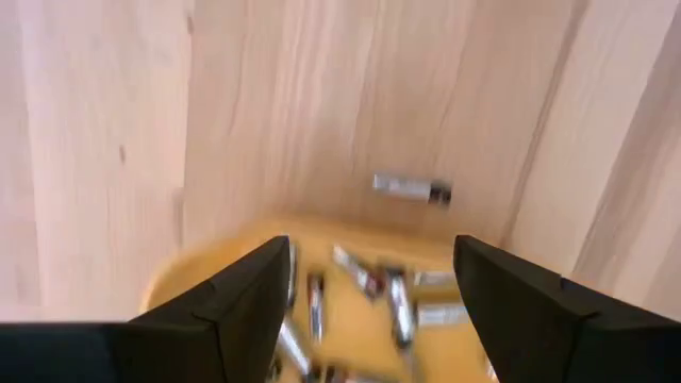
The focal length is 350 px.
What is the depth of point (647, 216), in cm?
17.9
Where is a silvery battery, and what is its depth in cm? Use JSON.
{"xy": [315, 278], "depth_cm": 20.0}
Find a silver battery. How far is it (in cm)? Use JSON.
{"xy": [367, 280], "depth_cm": 19.7}
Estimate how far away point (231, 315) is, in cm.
6.7
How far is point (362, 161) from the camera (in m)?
0.179
